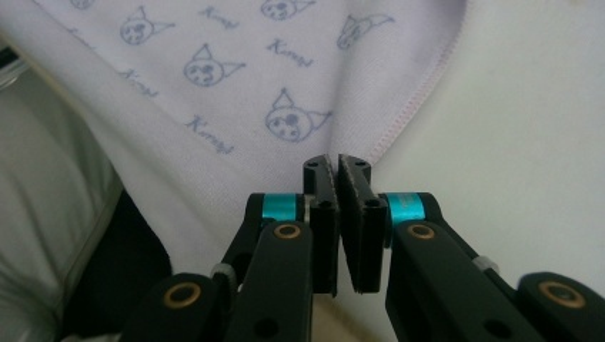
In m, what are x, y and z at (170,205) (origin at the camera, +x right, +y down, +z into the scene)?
(-0.049, 0.013, 0.116)

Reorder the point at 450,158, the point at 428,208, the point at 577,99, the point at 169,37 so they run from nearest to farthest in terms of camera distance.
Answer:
the point at 428,208 < the point at 450,158 < the point at 577,99 < the point at 169,37

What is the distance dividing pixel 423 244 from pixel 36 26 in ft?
0.767

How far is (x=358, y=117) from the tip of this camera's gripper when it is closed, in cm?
3.1

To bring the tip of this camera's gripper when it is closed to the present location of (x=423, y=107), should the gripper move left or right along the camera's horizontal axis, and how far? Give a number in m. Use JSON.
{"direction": "right", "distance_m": 0.040}

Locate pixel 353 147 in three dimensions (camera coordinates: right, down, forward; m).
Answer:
(0.019, -0.009, 0.114)

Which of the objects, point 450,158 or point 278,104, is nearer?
point 450,158

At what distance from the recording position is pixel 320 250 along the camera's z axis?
0.260 feet

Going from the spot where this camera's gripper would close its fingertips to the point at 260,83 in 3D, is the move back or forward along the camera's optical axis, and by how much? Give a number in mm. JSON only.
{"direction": "forward", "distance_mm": 36}

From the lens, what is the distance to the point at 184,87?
0.496 ft

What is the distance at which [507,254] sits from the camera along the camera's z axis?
11.6 cm

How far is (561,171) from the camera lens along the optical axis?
12.0cm

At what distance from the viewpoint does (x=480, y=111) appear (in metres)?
0.133

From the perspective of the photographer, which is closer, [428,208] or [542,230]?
[428,208]

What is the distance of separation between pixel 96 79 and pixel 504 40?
0.203m

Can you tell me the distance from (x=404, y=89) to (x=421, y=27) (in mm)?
43

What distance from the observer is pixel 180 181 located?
114mm

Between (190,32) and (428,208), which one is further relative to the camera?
(190,32)

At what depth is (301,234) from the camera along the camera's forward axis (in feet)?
0.221

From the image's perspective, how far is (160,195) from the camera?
0.392 feet

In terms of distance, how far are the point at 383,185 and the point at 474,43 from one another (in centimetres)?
9.3

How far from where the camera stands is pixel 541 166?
0.401 feet

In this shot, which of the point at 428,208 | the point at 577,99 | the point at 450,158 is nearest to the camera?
the point at 428,208

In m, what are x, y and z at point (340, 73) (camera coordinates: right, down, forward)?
(0.018, -0.045, 0.143)

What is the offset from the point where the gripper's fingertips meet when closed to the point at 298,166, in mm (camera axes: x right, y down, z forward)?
(-10, -8, 10)

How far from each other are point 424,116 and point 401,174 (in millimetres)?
27

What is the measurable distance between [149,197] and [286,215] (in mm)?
71
